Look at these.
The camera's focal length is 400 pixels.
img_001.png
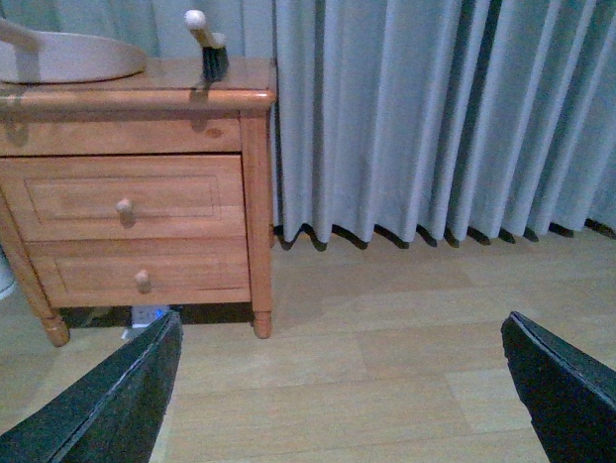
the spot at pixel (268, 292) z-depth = 774 millimetres
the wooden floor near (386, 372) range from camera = 800 millimetres
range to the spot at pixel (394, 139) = 973 millimetres
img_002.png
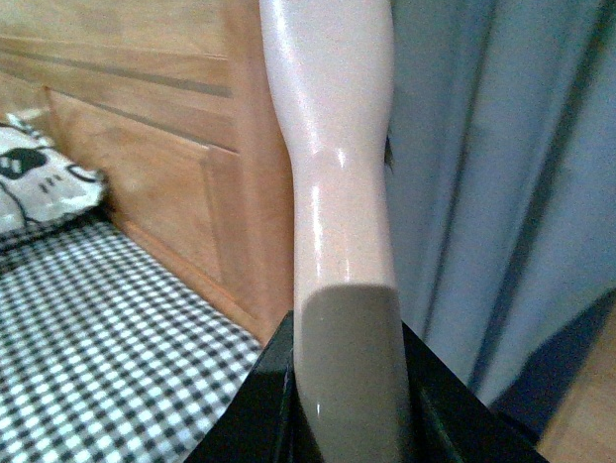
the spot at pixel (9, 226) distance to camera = 642 millimetres
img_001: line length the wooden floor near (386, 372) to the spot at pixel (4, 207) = 752 millimetres
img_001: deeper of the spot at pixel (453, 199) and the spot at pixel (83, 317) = the spot at pixel (453, 199)
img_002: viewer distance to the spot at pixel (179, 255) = 612 millimetres
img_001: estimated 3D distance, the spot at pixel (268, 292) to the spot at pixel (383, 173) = 449 millimetres
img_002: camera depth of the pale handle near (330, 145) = 94 millimetres
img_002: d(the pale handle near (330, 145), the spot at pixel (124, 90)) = 561 millimetres
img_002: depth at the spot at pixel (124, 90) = 555 millimetres
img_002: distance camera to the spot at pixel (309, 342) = 76 millimetres
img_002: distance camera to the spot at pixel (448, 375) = 73 millimetres
